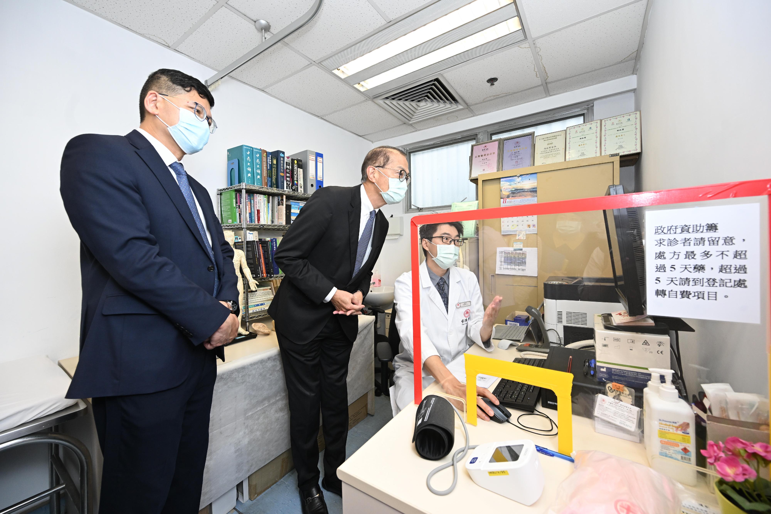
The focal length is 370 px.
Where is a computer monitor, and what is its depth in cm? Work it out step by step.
Pixel: (627, 254)
Edge pixels: (614, 185), (636, 314)
Span in the image = sqrt((636 - 614)^2 + (314 - 185)^2) = 131 px
Physical span ≈ 30.0 cm
Depth = focal length * physical span / span in the image = 370 * 30.0 / 131 = 84.7 cm
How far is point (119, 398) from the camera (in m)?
1.035
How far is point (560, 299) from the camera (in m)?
1.000
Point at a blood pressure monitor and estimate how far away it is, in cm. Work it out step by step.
Pixel: (508, 469)
Edge pixels: (471, 455), (543, 483)
Span in the image = sqrt((543 - 471)^2 + (483 - 455)^2) = 77 px
Physical span ≈ 15.7 cm
Depth = focal length * physical span / span in the image = 370 * 15.7 / 77 = 75.4 cm
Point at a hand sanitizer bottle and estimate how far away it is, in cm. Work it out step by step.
Pixel: (671, 433)
Edge pixels: (660, 370), (683, 484)
Span in the image = sqrt((683 - 660)^2 + (484 - 370)^2) = 116 px
Physical span ≈ 24.0 cm
Depth = focal length * physical span / span in the image = 370 * 24.0 / 116 = 76.6 cm
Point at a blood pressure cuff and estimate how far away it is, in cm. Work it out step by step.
Pixel: (434, 428)
Edge pixels: (432, 460), (436, 395)
Span in the image = sqrt((436 - 432)^2 + (460 - 395)^2) = 65 px
Physical span ≈ 15.5 cm
Depth = focal length * physical span / span in the image = 370 * 15.5 / 65 = 88.2 cm
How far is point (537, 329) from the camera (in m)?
1.067
